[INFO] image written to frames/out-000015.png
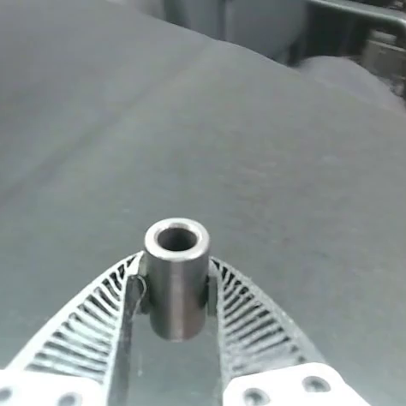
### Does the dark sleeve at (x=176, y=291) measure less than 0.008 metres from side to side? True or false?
false

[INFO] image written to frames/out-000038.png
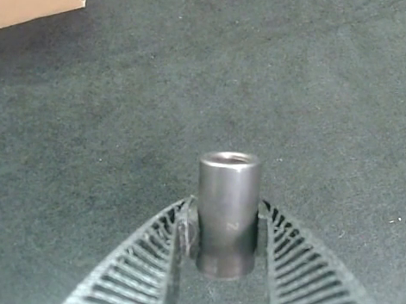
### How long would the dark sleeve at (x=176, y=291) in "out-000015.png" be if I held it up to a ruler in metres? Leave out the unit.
0.041

